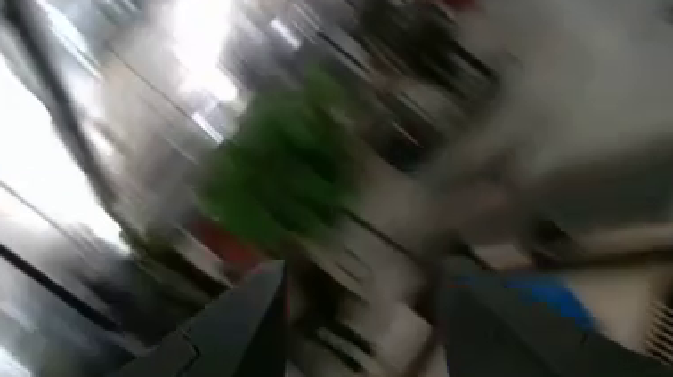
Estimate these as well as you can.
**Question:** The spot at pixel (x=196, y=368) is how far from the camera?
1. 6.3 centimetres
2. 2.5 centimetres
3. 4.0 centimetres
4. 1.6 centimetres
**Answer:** 1.

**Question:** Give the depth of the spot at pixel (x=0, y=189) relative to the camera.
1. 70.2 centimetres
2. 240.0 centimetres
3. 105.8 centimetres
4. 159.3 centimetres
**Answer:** 2.

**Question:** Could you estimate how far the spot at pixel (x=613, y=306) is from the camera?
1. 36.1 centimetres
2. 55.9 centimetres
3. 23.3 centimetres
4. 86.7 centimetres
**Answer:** 2.

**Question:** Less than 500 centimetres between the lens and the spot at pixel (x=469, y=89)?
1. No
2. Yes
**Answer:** 2.

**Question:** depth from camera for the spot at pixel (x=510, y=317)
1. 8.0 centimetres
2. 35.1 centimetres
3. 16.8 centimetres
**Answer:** 1.

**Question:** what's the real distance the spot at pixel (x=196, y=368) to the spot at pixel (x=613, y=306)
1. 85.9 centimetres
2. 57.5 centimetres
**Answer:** 2.

